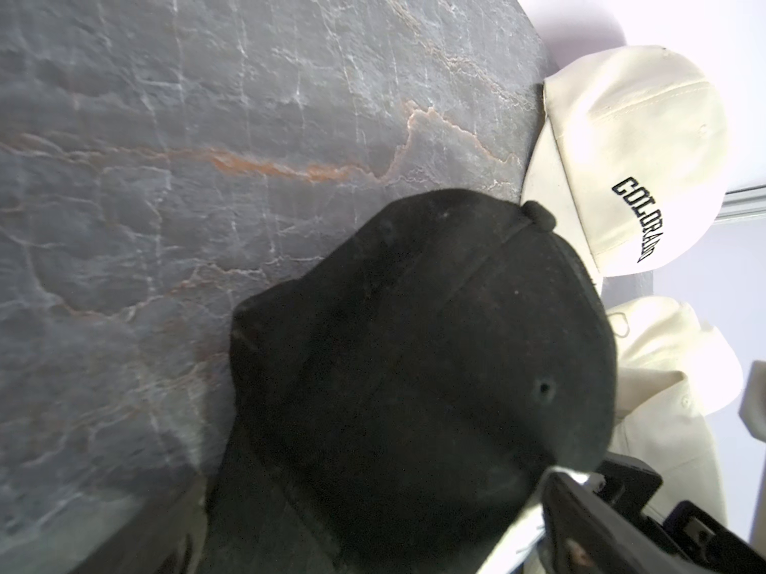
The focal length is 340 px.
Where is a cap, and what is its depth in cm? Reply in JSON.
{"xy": [624, 171], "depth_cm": 25.1}
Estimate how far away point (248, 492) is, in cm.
9.8
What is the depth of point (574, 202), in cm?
26.2
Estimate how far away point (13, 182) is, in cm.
7.5
